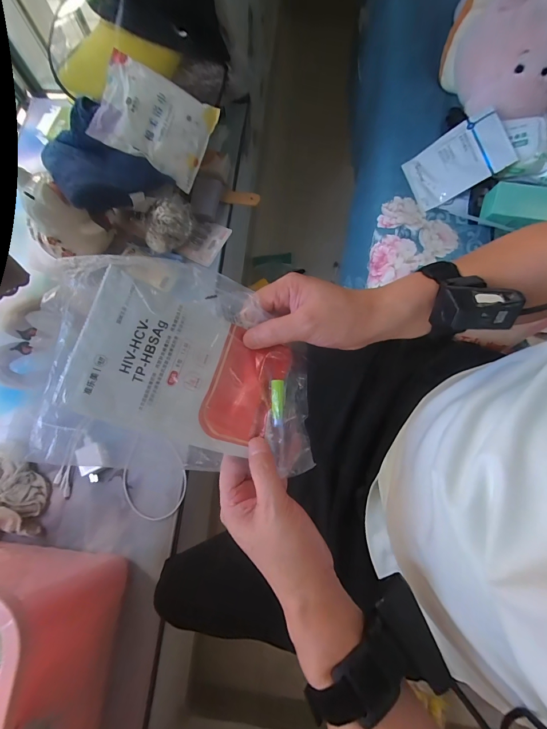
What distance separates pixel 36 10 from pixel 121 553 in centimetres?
122.4

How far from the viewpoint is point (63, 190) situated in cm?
62.5

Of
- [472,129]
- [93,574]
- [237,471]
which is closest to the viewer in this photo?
[237,471]

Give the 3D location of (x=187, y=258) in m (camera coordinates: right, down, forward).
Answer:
(-0.194, -0.239, 0.755)

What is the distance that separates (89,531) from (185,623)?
0.25 metres

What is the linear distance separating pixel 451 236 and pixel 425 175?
0.412 feet

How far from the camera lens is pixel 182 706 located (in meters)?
0.69

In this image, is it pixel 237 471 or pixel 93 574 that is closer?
pixel 237 471

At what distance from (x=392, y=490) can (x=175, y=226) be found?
618 mm

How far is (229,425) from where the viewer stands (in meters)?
0.28

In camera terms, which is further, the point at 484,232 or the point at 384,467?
the point at 484,232

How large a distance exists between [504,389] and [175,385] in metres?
0.26

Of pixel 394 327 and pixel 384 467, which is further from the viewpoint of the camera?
pixel 384 467

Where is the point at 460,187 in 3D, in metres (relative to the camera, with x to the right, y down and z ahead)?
(0.333, -0.314, 0.596)

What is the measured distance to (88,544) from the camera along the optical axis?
1.955 ft

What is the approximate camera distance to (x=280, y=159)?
4.021ft

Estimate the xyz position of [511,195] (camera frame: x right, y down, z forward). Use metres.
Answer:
(0.382, -0.271, 0.539)

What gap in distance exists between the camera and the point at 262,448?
28.2 cm

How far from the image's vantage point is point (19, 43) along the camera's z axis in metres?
0.87

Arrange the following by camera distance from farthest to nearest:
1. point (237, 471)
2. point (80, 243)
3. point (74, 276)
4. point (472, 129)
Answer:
point (80, 243) > point (472, 129) > point (237, 471) > point (74, 276)

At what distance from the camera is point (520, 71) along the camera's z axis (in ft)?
1.85

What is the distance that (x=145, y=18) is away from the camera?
640mm

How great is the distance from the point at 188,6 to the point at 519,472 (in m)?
0.93
